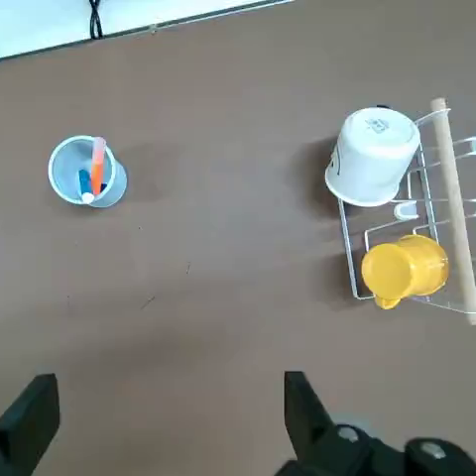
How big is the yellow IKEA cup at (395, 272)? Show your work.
Real span ≈ 9.5 cm
Opposite edges: (366, 283), (445, 254)
Span in the image = √((445 - 366)² + (283 - 254)²) = 84 px
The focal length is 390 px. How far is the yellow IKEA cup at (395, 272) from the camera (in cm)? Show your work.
Depth = focal length · real span / span in the image = 390 · 9.5 / 84 = 44.1 cm
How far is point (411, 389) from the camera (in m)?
0.582
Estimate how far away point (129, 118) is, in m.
0.595
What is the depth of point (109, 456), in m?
0.602
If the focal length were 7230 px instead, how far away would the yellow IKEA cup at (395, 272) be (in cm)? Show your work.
Depth = focal length · real span / span in the image = 7230 · 9.5 / 84 = 817.7 cm
